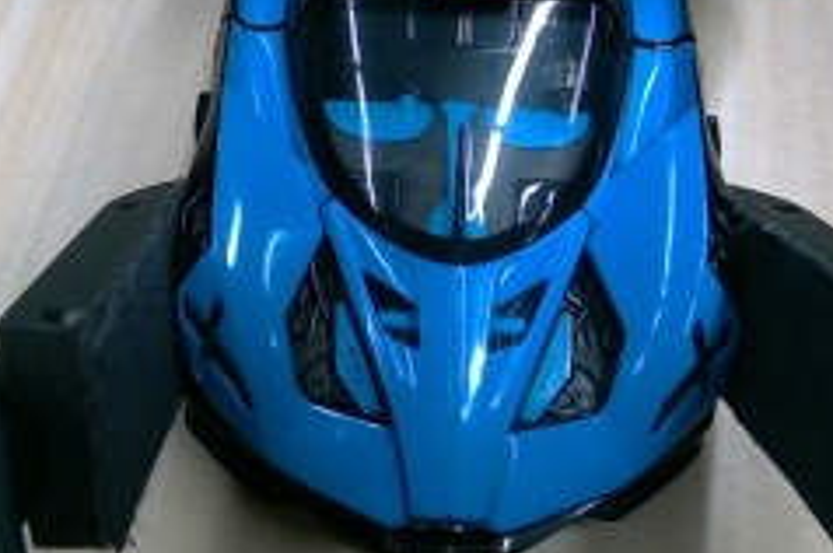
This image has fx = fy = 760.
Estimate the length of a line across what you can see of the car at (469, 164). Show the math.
Real size ≈ 5.8 cm
Edges: (188, 189), (715, 143)
Apparent size = sqrt((715 - 188)^2 + (189 - 143)^2) = 529 px
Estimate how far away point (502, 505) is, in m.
0.072
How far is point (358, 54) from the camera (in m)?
0.081
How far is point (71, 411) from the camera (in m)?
0.063
